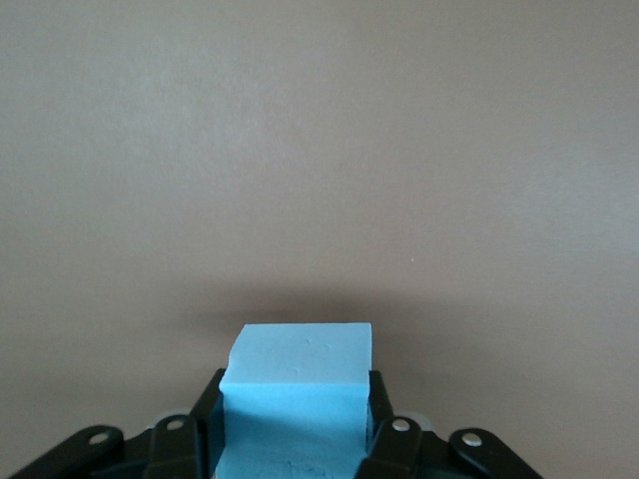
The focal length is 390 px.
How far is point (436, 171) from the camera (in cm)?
21.6
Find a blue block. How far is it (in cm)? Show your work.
Pixel: (294, 386)
Endpoints: (224, 401), (367, 401)
Size in the image = 367 - 224 = 143 px
Real size: about 5.1 cm
Depth = focal length * real size / size in the image = 390 * 5.1 / 143 = 13.9 cm
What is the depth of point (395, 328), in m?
0.225
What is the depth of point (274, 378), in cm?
13.9
